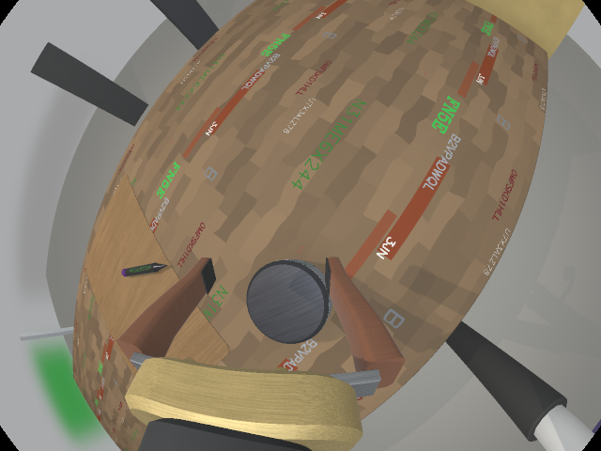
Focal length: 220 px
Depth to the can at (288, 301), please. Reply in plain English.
The range from the camera to the can at (288, 301) is 202mm.
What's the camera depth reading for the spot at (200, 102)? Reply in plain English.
From where the picture was taken, the spot at (200, 102) is about 313mm away.
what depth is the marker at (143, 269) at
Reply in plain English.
By my estimate, the marker at (143, 269) is 286mm from the camera.
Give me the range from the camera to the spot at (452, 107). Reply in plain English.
The scene depth at the spot at (452, 107) is 209mm.
